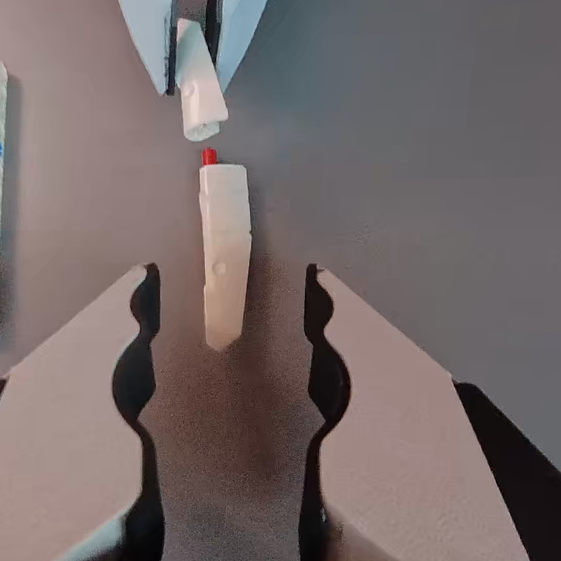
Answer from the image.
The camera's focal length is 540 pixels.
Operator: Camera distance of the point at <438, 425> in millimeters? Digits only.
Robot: 86
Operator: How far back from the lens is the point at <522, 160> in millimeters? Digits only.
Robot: 187
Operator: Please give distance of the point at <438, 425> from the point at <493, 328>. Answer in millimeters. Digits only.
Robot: 90
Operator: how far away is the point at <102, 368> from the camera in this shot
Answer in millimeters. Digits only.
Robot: 92
